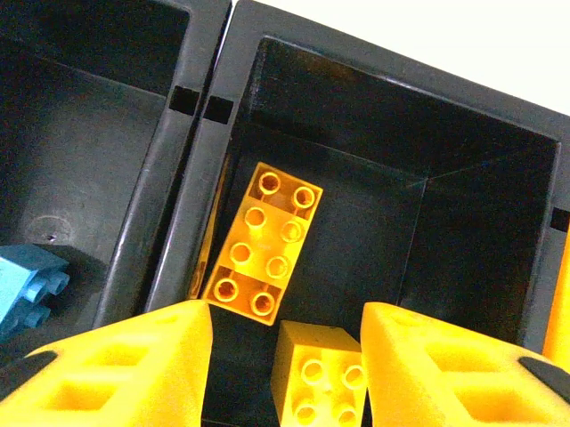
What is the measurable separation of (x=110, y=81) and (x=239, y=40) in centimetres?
10.0

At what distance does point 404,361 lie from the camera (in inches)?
2.51

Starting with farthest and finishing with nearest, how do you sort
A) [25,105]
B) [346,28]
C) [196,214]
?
[346,28]
[25,105]
[196,214]

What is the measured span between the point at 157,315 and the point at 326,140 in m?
0.12

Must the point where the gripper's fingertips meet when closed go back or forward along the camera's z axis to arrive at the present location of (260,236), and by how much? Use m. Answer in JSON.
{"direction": "forward", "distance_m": 0.057}

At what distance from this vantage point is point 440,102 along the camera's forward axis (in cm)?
10.9

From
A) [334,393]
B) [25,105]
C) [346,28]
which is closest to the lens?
[334,393]

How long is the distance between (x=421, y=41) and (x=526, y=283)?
147 millimetres

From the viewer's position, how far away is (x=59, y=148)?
162 millimetres

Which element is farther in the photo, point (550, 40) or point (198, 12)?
point (550, 40)

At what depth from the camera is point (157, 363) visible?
0.205 ft

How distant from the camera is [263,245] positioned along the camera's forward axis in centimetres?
15.2

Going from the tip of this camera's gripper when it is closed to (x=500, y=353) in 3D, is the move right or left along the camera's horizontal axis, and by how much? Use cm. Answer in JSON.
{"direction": "right", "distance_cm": 4.0}

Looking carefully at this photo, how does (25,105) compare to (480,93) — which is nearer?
(480,93)

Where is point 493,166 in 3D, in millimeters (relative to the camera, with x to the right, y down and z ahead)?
(83, -18, 137)

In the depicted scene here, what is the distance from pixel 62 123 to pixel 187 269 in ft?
0.39

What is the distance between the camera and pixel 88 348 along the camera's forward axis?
67 millimetres

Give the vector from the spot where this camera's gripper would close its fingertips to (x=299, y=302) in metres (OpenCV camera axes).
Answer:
(0.007, 0.015, 0.078)

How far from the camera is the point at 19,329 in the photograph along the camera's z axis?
0.14 meters

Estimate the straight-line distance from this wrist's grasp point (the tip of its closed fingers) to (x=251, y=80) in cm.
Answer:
7.1

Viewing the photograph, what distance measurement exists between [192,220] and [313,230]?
9.2 centimetres

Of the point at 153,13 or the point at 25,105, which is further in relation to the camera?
the point at 25,105

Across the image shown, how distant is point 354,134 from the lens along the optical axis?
0.15 m

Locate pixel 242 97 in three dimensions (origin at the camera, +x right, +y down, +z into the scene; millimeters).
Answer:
(-12, -33, 99)

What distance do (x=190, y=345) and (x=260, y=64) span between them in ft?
0.28

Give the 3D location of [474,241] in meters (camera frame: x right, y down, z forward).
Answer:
(0.075, 0.012, 0.137)

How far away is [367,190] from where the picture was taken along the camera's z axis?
18.2 centimetres
